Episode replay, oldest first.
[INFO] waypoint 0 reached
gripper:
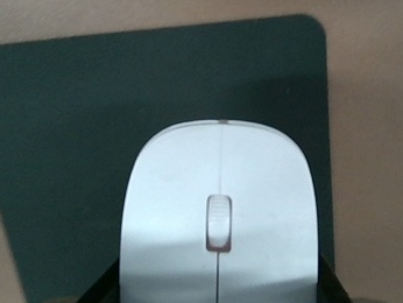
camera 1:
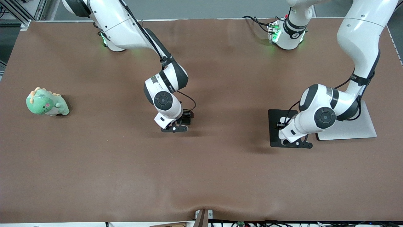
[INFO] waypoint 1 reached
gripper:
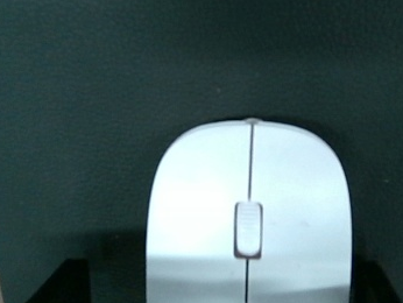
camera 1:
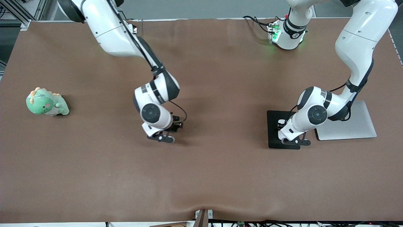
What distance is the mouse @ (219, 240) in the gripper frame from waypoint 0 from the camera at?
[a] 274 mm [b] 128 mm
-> b
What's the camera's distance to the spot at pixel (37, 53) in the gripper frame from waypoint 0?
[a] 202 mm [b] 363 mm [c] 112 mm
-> a
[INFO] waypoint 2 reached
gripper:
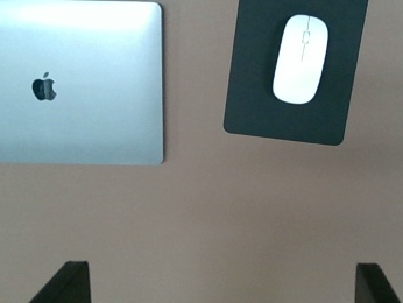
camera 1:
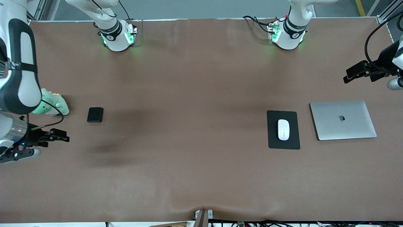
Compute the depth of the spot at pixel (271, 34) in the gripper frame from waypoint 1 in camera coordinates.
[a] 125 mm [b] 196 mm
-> a
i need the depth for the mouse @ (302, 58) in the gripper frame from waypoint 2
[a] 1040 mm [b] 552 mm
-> b
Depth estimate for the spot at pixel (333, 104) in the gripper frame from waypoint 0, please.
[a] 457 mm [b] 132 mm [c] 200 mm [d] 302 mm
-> c
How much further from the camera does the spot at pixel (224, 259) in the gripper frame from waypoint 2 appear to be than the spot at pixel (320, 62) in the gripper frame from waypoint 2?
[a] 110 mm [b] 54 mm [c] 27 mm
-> a
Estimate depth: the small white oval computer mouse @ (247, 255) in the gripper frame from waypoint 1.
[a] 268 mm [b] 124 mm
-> b
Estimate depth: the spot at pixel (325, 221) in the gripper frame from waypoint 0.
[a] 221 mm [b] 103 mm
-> a
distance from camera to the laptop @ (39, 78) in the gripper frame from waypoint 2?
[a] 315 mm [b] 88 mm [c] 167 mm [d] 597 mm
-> d
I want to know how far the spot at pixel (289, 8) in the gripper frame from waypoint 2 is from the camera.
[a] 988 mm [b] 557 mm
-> b
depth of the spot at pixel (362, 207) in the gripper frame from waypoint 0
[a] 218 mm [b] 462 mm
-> a
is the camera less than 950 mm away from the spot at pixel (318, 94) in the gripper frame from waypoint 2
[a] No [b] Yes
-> b
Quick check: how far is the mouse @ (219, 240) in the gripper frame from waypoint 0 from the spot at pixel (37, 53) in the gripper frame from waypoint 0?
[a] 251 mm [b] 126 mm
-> b
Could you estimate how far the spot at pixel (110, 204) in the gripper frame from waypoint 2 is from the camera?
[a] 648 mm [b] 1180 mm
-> a
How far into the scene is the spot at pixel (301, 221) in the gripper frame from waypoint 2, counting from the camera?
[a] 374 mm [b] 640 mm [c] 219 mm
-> b
